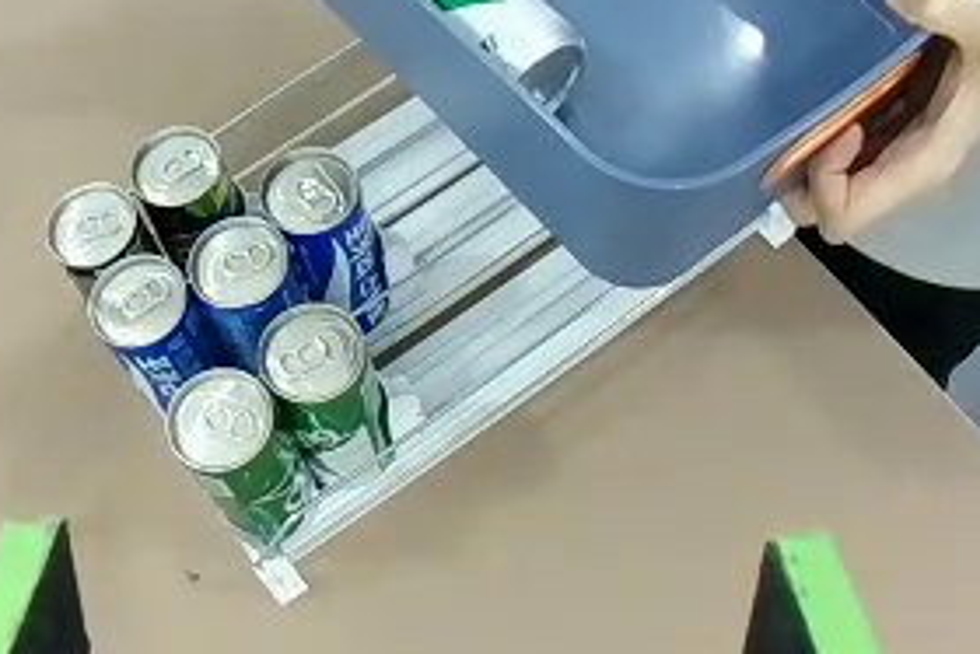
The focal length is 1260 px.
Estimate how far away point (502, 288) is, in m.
0.752
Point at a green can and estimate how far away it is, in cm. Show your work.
Pixel: (229, 438)
Opposite edges: (206, 485), (278, 425)
Apparent size = sqrt((278 - 206)^2 + (485 - 425)^2) = 94 px
Physical size: about 4.5 cm
Distance = focal length * physical size / apparent size = 1260 * 4.5 / 94 = 60.3 cm
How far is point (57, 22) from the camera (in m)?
0.912
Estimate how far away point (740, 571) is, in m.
0.651
